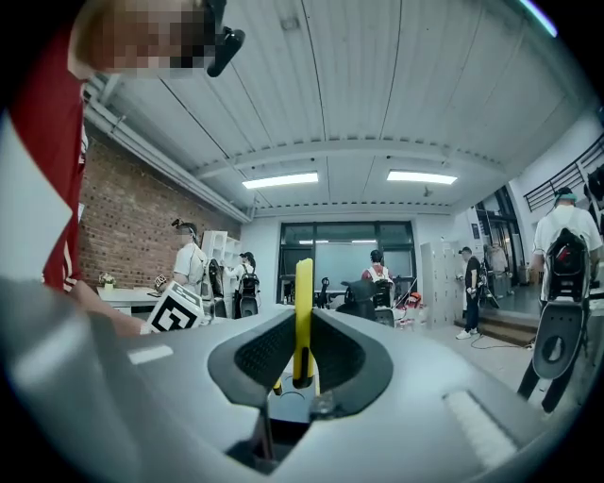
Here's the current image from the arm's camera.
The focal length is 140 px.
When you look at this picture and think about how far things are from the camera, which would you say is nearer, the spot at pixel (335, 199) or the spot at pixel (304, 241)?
Closer: the spot at pixel (335, 199)
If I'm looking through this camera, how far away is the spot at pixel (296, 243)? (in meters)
The depth is 3.77 m.
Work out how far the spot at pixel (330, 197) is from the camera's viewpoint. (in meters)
It's roughly 3.11 m from the lens.
